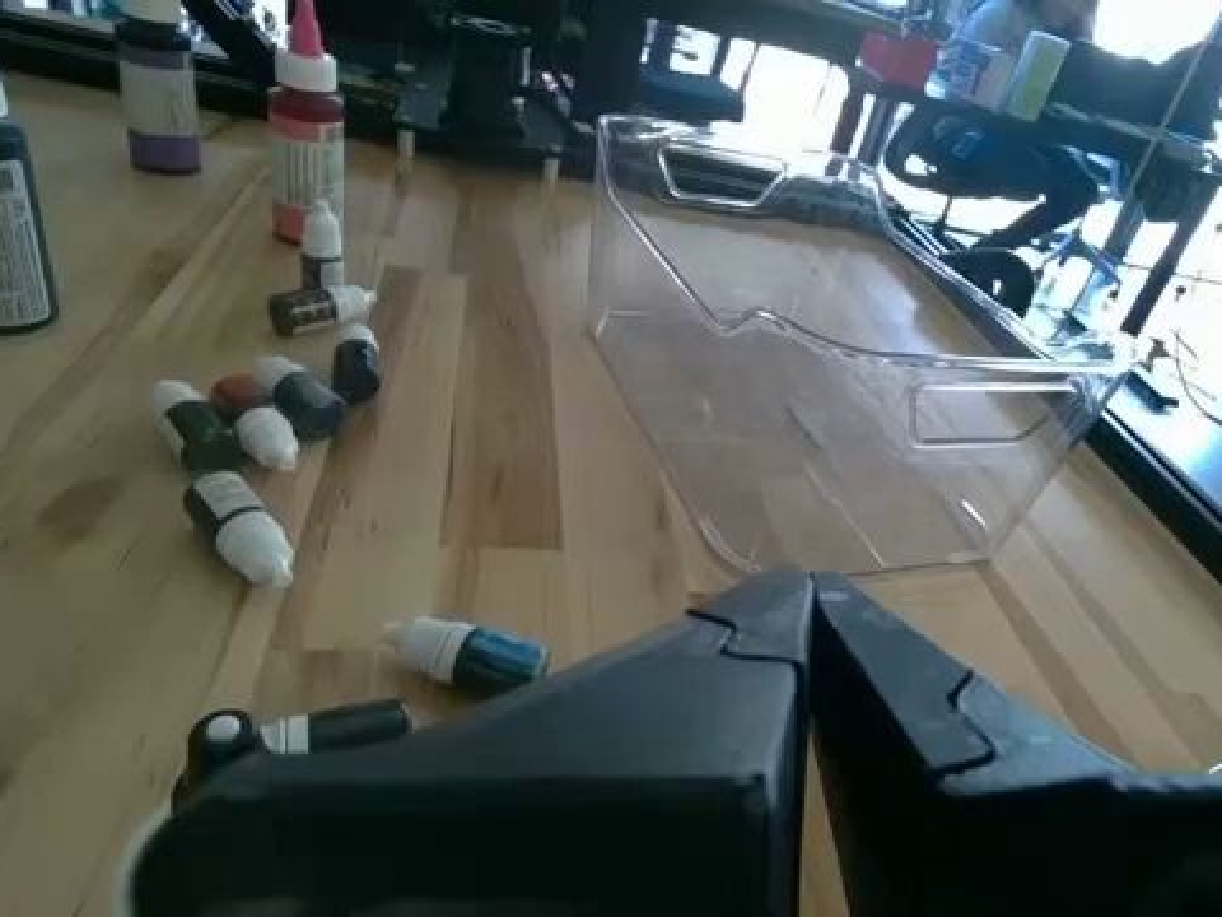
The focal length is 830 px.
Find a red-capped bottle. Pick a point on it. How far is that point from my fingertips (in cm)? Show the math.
Where the fingertips would meet: pixel (816, 598), depth ≈ 10.9 cm
Red-capped bottle: pixel (304, 100), depth ≈ 41.3 cm
Ahead = object depth − fingertip depth = 41.3 − 10.9 = 30.4 cm
Right of the fingertips ≈ -22.9 cm
Down from the fingertips ≈ -19.9 cm
Distance = √(ahead² + right² + down²) = √(30.4² + (-22.9)² + (-19.9)²) = 42.9 cm
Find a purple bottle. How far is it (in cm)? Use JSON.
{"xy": [151, 47], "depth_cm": 44.0}
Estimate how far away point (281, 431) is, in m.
0.293
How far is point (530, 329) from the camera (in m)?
0.434
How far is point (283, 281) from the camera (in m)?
0.411
